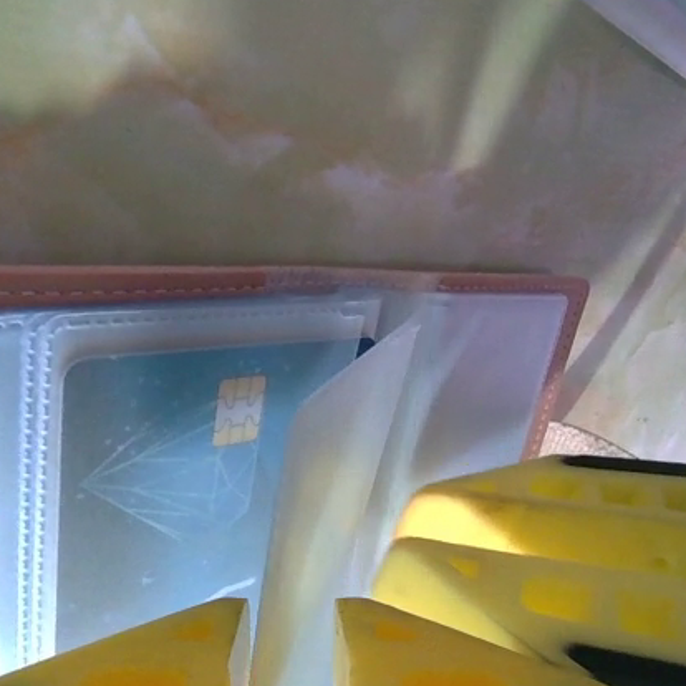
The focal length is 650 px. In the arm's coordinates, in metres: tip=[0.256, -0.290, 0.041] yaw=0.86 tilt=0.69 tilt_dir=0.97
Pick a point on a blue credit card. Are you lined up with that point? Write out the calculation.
Blue credit card: at (174, 436)
Spot straight below the gripper: (210, 517)
Offset right in the image ≈ -0.006 m
Offset up in the image ≈ 0.017 m
Image right, in the arm's axes = (cos(yaw), sin(yaw)) = (cos(0.86), sin(0.86)) = (0.652, 0.758)
Image up, in the arm's axes = (-sin(yaw), cos(yaw)) = (-0.758, 0.652)
Move = offset right × image right + offset up × image up = -0.006 × (0.652, 0.758) + 0.017 × (-0.758, 0.652) = (-0.017, 0.007) m
Goal = tip + move = (0.256, -0.290) + (-0.017, 0.007) = (0.239, -0.283) m
Distance to move = √((-0.017)² + 0.007²) = 0.018 m
Lined up (within 0.02 m)? 0.018 < 0.02, so yes
